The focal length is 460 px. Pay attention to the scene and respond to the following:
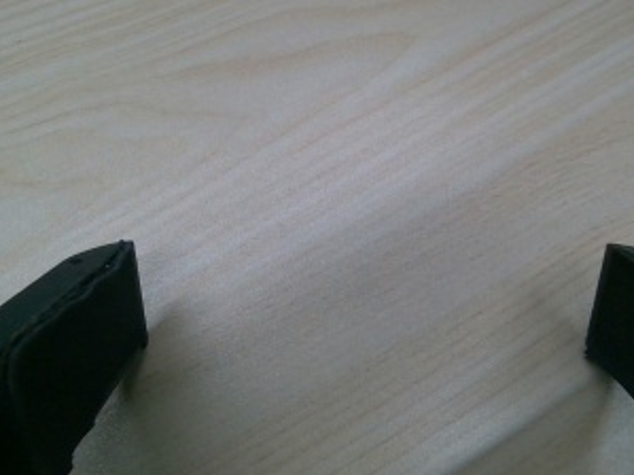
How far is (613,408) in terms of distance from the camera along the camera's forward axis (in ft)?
0.29

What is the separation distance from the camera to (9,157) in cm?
12.0

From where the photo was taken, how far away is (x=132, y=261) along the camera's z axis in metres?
0.08

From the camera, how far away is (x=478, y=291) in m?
0.10

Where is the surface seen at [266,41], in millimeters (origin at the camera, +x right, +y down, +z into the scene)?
(-15, -58, 136)

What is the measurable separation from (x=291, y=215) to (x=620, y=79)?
10.0 centimetres

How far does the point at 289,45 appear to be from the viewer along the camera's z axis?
135mm

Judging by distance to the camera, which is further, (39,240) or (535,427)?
(39,240)

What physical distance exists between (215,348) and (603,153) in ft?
0.35

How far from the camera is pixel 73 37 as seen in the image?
139mm

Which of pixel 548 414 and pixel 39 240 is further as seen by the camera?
pixel 39 240

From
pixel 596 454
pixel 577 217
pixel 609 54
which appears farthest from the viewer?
pixel 609 54

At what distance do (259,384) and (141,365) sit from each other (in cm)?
2.5

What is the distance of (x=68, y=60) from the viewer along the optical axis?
135 millimetres

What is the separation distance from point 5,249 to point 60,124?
3.7cm

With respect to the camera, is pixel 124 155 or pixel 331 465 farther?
pixel 124 155

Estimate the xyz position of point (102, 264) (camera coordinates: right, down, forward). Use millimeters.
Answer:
(-36, 4, 77)

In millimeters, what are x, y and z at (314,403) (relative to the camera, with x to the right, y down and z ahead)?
(0, 33, 92)

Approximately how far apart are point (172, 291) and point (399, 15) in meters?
0.10

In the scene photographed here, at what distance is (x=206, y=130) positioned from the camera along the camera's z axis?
0.12 meters

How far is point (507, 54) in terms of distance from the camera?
13.1cm

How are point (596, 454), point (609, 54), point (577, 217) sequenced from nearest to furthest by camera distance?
point (596, 454) → point (577, 217) → point (609, 54)

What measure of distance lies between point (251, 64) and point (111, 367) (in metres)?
0.09
